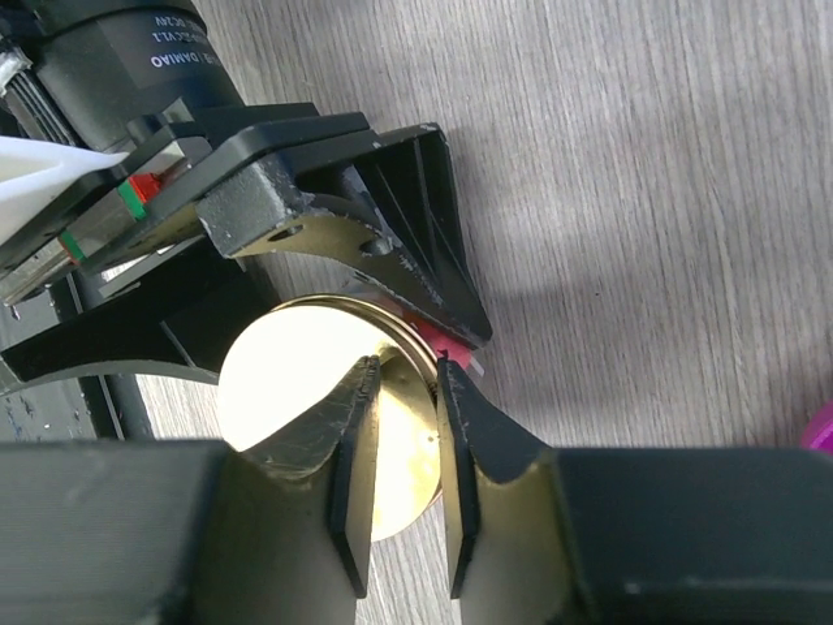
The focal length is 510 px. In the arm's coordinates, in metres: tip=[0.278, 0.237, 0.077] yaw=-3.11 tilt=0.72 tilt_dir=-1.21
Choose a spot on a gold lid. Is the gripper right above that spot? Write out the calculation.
Gold lid: at (296, 352)
Where the gripper would land: (410, 371)
Offset right in the image ≈ -0.038 m
Offset up in the image ≈ 0.002 m
Image right, in the arm's axes = (cos(yaw), sin(yaw)) = (cos(-3.11), sin(-3.11)) = (-1.000, -0.032)
Image up, in the arm's axes = (-sin(yaw), cos(yaw)) = (0.032, -1.000)
Move = offset right × image right + offset up × image up = -0.038 × (-1.000, -0.032) + 0.002 × (0.032, -1.000) = (0.038, -0.001) m
New position = tip + move = (0.278, 0.237) + (0.038, -0.001) = (0.316, 0.236) m
Length of the move = √(0.038² + (-0.001)²) = 0.038 m
Lined up (within 0.02 m)? 0.038 ≥ 0.02, so no
